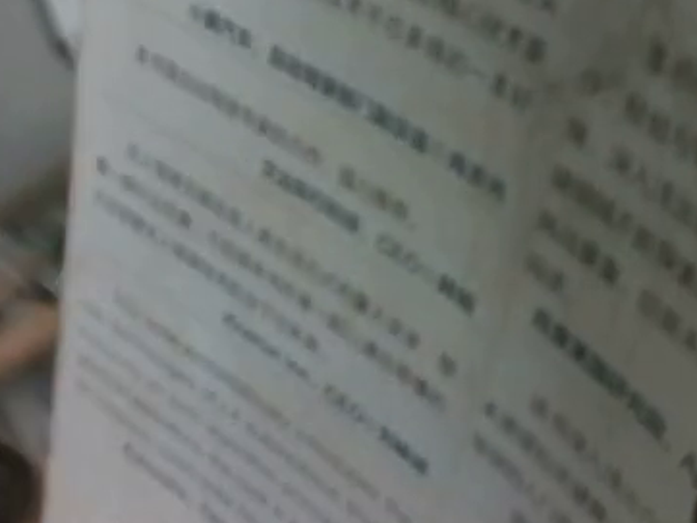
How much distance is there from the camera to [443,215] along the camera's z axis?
134 millimetres

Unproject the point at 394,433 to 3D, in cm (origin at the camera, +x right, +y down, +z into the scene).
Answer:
(0.6, 2.2, 14.7)

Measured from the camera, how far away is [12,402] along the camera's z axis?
0.254 metres

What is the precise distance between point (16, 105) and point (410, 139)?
0.133 metres

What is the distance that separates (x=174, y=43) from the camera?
0.474 feet

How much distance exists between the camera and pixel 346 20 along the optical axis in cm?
13.1

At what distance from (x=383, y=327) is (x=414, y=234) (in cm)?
1.3

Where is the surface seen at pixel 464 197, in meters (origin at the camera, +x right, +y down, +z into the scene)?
(0.013, -0.007, 0.132)

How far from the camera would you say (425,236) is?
0.137m

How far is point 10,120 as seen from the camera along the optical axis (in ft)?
0.788

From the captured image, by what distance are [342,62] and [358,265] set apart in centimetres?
2.5

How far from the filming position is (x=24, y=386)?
25.5 centimetres

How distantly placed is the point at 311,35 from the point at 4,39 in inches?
4.81

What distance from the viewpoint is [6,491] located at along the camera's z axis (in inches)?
10.13

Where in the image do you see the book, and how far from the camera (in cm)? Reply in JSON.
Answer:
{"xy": [394, 219], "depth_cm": 13.7}
